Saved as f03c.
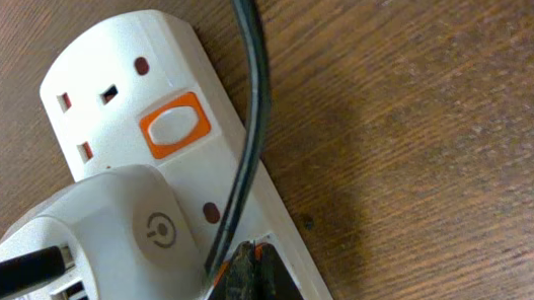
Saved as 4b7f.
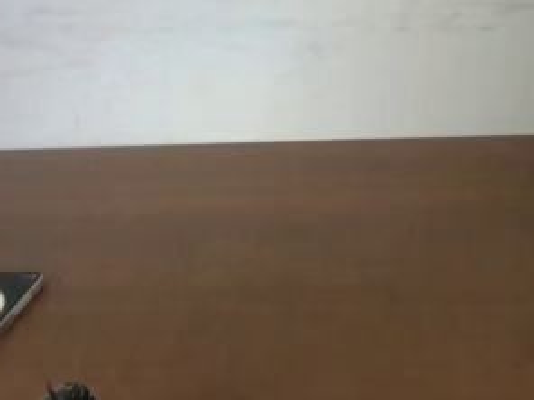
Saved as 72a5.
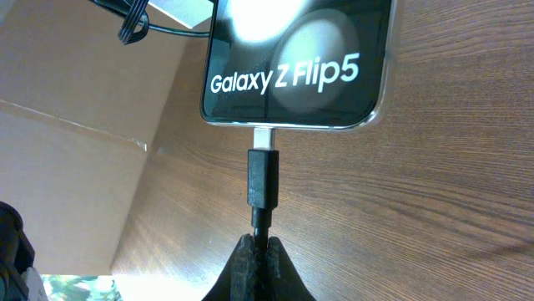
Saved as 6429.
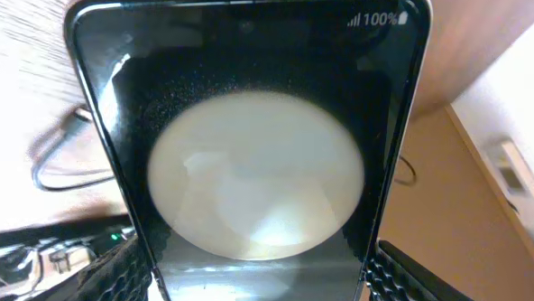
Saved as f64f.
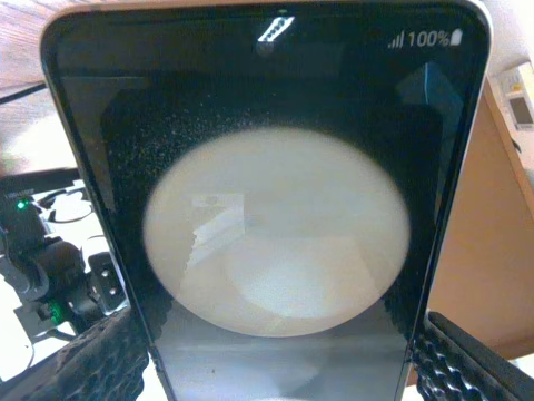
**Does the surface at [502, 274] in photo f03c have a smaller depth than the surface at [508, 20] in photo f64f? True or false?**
true

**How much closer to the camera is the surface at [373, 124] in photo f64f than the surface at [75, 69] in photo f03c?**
6.0 cm

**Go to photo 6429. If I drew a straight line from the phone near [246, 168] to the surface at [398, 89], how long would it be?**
3.9 cm

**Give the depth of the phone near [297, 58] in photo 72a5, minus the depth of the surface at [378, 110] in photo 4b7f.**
-52.4 cm

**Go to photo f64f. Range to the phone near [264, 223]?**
7.3 cm

